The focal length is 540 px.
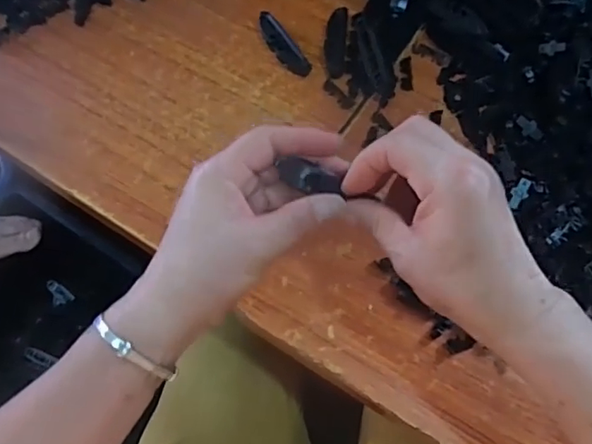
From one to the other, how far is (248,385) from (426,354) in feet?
0.65

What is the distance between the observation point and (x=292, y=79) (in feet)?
1.67

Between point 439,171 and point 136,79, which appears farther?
point 136,79

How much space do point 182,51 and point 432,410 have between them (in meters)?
0.38

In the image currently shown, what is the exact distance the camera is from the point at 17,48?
1.718 ft

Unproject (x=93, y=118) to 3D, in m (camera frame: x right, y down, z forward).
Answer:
(-0.180, -0.093, 0.488)

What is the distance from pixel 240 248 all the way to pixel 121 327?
7.5 centimetres

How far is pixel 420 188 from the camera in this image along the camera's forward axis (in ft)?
0.92

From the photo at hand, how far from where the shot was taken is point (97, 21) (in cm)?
53.5

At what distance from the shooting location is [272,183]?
1.143 ft

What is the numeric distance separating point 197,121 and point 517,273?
31.3 centimetres

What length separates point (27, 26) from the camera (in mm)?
534

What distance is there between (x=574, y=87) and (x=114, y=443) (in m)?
0.45

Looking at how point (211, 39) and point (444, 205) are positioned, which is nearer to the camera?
point (444, 205)

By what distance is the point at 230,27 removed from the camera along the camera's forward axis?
534 millimetres

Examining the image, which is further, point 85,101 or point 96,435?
point 85,101

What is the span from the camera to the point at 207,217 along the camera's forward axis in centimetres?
30.2

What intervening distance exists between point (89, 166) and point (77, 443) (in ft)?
0.80

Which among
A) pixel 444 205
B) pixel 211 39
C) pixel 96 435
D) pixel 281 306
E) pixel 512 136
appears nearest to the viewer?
pixel 444 205

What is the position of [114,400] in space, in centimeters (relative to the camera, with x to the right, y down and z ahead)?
(-9.7, 9.5, 29.6)

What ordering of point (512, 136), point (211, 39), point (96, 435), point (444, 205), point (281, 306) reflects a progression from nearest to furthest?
point (444, 205) → point (96, 435) → point (281, 306) → point (512, 136) → point (211, 39)

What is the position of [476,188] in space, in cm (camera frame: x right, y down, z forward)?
(9.0, -1.7, 27.0)

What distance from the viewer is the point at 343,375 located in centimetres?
39.5
